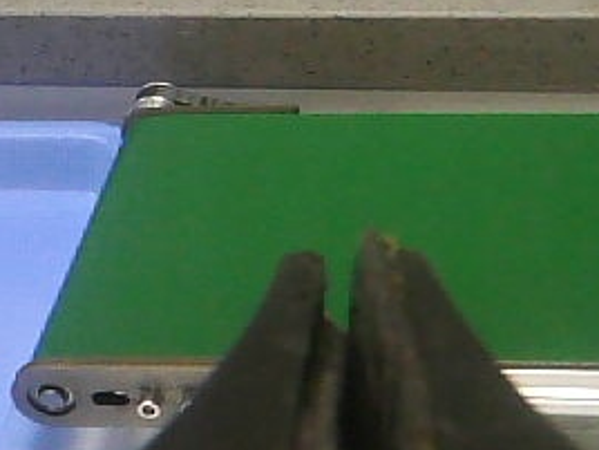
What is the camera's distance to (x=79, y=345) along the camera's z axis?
1.262 feet

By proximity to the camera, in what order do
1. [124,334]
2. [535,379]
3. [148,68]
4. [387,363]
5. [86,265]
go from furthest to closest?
[148,68] → [86,265] → [124,334] → [535,379] → [387,363]

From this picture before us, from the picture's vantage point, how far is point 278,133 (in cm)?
47.6

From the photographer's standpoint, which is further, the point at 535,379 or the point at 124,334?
the point at 124,334

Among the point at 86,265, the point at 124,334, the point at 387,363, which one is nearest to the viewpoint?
the point at 387,363

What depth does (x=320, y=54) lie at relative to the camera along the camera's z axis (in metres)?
0.52

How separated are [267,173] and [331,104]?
9.8 centimetres

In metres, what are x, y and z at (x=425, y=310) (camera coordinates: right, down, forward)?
(0.012, 0.008, 0.103)

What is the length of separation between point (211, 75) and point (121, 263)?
0.15 meters

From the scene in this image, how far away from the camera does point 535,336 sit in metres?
0.37

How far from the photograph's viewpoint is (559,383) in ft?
1.19

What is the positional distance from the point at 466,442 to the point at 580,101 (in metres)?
0.47

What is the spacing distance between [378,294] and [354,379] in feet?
0.04

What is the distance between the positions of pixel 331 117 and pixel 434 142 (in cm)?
4.9

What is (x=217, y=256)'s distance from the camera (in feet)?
1.37

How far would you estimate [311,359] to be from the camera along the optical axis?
0.322ft

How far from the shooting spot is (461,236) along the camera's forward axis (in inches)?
16.35

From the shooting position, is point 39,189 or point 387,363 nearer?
point 387,363

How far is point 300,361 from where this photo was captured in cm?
9.5

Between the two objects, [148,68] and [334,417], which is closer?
[334,417]

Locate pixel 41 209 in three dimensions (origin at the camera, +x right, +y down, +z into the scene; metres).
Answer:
(-0.129, -0.009, 0.561)

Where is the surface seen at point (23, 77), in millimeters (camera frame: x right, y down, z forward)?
(-137, -73, 549)

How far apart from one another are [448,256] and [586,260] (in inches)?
1.98
